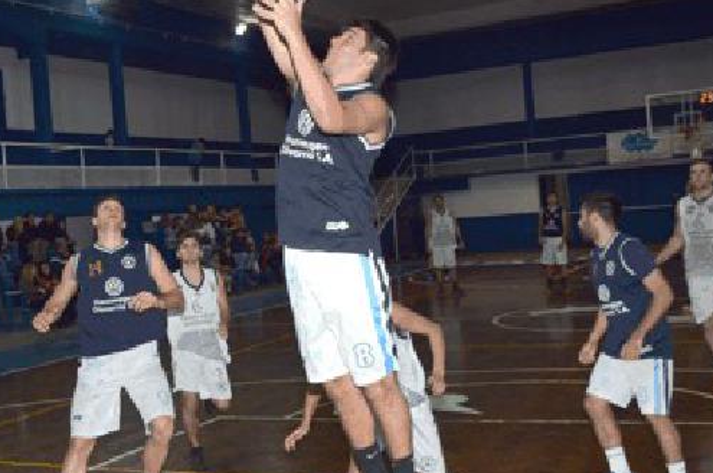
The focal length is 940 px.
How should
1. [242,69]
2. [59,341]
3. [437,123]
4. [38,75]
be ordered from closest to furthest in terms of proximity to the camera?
[59,341] < [38,75] < [242,69] < [437,123]

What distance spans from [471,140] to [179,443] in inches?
1041

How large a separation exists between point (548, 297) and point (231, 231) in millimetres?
8260

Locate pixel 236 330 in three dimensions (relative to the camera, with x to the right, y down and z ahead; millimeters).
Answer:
(-2083, 1642, 16237)

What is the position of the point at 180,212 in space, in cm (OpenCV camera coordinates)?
(-441, -60, 2327)

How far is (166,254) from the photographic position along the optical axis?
23.7 metres

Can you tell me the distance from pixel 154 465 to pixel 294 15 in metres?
3.28

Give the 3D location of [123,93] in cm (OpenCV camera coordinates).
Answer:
(-578, -355, 2279)

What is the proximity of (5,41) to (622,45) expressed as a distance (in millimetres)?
18433

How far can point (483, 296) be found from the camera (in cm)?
1906

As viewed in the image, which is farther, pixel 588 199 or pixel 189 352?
pixel 189 352

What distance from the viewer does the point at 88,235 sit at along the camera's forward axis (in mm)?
24762

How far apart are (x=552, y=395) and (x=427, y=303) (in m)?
9.27

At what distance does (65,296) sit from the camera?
5.42m

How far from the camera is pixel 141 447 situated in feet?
26.3

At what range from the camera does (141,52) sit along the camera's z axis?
81.2 ft

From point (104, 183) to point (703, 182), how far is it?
14395 mm

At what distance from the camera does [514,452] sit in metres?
7.16

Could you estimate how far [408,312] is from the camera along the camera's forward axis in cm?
534

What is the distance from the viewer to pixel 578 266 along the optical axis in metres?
22.8

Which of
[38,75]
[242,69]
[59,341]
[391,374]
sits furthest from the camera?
[242,69]

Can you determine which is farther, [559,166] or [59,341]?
[559,166]
